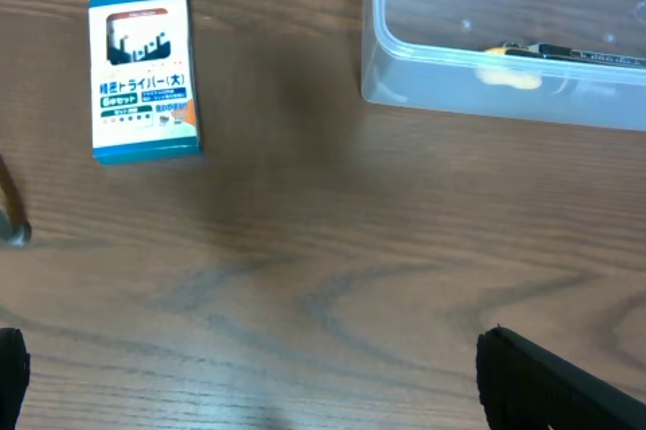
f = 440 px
<question>Suppose the image is cut in two down the middle and only the left piece is saved. Is the part of the container located at 599,3 in the saved piece?</question>
<answer>no</answer>
<question>Between the container located at 599,3 and the image centre, which has the smaller pixel x-coordinate, the centre or the object?</question>
<answer>the centre</answer>
